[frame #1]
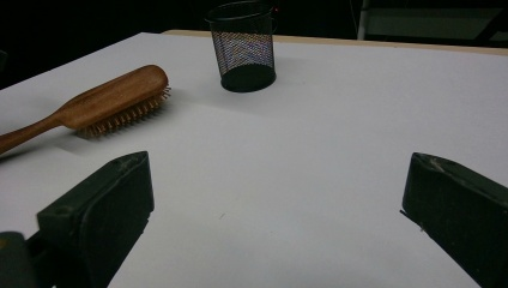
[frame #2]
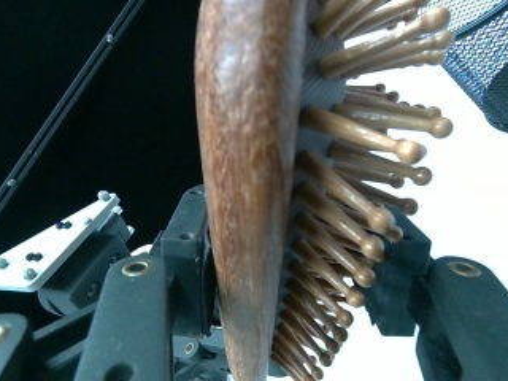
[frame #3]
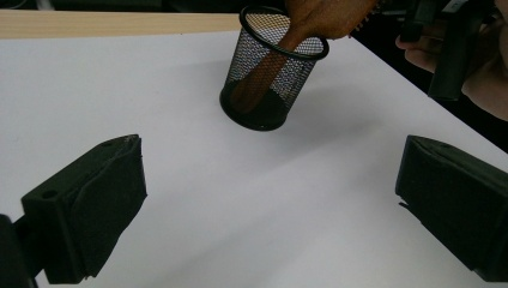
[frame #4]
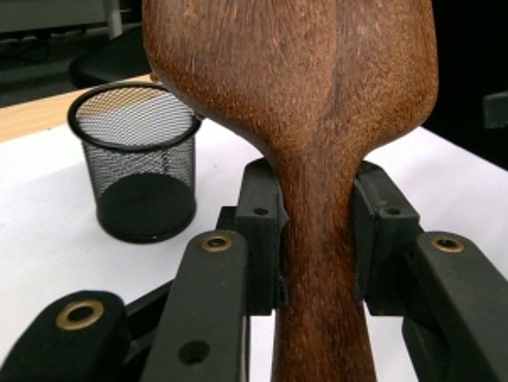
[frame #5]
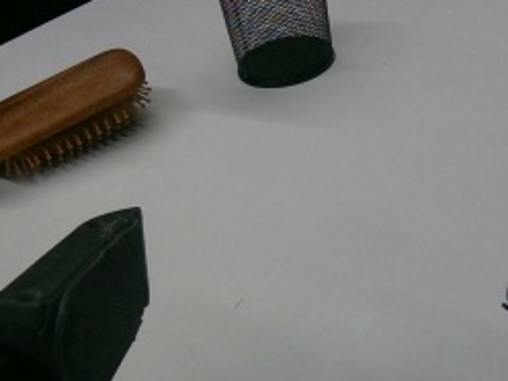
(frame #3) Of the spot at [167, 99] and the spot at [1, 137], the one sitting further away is the spot at [167, 99].
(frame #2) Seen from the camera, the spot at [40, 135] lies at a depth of 110.8 centimetres.
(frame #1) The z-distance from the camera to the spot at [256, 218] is 20.2 centimetres.
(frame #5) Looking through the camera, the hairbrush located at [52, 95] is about 31.7 centimetres away.
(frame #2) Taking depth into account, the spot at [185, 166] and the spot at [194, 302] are 132.1 centimetres apart.
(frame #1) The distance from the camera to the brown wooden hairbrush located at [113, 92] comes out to 30.4 centimetres.
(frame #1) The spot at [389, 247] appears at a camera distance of 17.1 centimetres.
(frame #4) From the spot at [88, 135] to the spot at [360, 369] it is 22.3 centimetres.
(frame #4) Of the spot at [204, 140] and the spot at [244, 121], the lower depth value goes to the spot at [244, 121].
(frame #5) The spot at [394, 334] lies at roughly 17.2 centimetres from the camera.
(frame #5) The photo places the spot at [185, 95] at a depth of 37.7 centimetres.
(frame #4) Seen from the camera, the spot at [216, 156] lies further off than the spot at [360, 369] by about 32.6 centimetres.
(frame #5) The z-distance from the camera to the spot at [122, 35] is 52.9 centimetres.
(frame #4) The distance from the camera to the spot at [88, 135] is 24.2 centimetres.
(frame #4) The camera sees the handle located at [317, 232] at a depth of 8.8 centimetres.
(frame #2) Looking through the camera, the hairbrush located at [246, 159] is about 5.1 centimetres away.
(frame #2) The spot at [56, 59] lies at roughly 108.4 centimetres from the camera.
